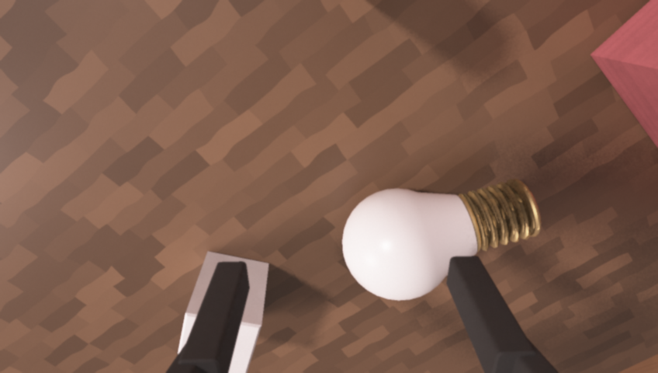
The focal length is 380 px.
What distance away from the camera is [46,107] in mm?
151

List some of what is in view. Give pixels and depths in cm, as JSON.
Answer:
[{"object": "bulb", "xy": [431, 231], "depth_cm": 14.3}]

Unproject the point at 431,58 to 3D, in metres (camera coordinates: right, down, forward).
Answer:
(0.041, -0.051, 0.153)

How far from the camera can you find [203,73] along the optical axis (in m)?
0.15

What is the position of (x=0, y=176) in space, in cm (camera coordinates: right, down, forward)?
(-14.0, -0.4, 16.3)

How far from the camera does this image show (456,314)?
21.8 cm

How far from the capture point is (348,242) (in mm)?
155

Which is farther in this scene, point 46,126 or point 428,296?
point 428,296

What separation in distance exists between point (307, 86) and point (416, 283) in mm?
88

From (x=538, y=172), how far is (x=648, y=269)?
10.0 centimetres

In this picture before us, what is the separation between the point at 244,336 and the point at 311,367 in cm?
9.0

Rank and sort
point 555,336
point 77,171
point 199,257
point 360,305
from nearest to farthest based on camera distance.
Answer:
point 77,171 < point 199,257 < point 360,305 < point 555,336

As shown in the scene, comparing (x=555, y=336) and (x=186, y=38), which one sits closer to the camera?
(x=186, y=38)

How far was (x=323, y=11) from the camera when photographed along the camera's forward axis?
0.14 metres

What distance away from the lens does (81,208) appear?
172mm

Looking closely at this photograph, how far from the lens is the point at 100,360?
216 mm

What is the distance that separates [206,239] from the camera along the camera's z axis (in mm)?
184

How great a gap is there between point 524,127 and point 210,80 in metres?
0.14
